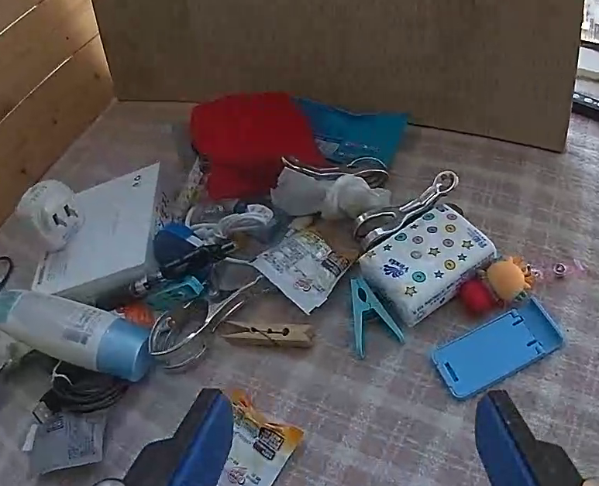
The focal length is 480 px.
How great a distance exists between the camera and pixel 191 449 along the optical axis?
0.292 ft

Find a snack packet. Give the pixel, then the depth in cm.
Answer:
[255, 446], 25.7 cm

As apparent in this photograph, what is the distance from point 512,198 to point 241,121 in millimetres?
225

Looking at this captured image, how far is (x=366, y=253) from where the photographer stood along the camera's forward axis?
310 mm

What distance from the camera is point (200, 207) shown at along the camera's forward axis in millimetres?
364

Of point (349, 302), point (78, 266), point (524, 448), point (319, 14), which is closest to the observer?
point (524, 448)

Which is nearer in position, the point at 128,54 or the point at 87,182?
the point at 87,182

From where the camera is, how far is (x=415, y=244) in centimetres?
29.0

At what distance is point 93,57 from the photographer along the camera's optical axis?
22.39 inches

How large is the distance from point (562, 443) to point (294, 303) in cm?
19.3

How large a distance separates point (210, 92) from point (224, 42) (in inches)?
2.69

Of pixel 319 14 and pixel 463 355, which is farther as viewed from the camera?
pixel 319 14

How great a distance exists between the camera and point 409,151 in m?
0.390

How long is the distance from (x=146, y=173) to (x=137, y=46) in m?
0.220

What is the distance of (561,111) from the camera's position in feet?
1.069

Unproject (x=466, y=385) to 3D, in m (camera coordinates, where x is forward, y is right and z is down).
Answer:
(0.249, 0.093, 0.080)

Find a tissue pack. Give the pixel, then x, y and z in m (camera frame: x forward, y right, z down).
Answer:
(425, 257), at (0.282, 0.076, 0.008)

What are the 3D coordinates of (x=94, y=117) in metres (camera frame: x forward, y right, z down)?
(0.585, -0.278, -0.170)

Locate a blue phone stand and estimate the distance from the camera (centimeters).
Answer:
[499, 350], 25.6 centimeters

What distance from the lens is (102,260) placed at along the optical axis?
0.347 m
